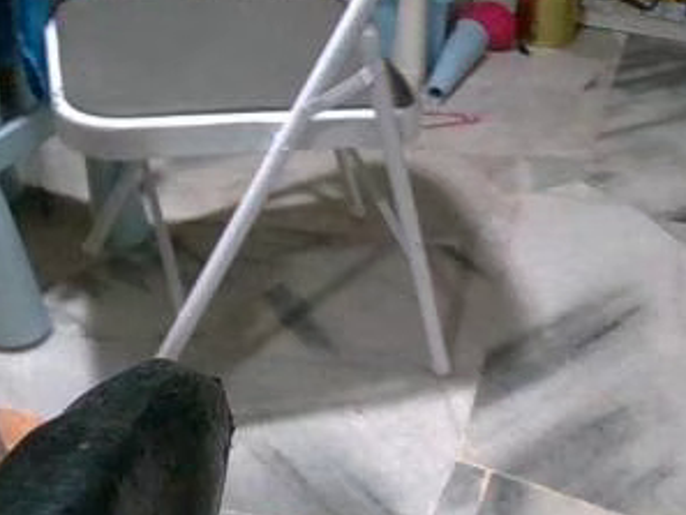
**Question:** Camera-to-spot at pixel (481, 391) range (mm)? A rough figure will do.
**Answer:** About 1234 millimetres

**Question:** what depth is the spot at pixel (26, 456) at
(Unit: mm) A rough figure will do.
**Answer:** About 76 millimetres

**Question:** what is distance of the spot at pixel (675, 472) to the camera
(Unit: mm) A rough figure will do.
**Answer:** About 1112 millimetres

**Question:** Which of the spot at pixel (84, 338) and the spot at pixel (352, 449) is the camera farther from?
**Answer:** The spot at pixel (84, 338)

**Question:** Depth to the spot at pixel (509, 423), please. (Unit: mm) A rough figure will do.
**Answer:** About 1182 millimetres

